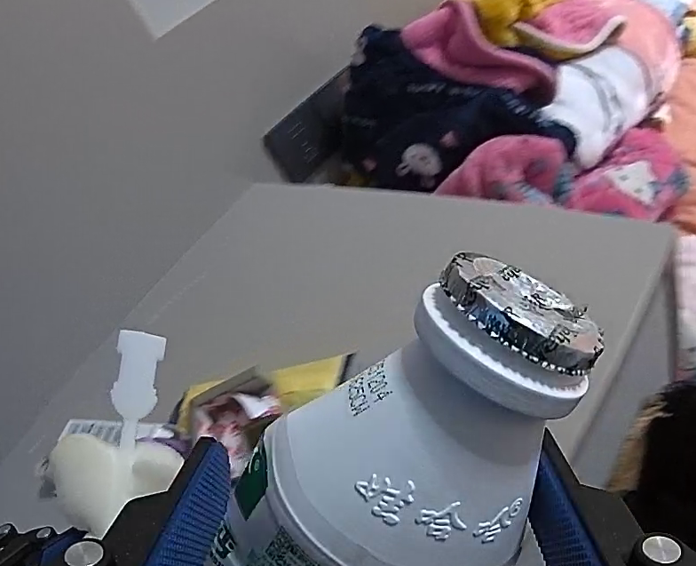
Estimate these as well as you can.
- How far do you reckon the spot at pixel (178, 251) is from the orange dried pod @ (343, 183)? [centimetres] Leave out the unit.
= no orange dried pod in this image
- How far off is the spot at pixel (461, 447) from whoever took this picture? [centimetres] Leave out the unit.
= 9.5
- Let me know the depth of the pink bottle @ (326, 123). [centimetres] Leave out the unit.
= no pink bottle in view
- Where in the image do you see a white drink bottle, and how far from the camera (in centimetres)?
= (400, 491), 9.3cm
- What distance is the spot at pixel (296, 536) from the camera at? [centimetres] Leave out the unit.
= 9.6
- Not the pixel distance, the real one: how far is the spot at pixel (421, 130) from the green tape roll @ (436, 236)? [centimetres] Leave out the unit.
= green tape roll not found
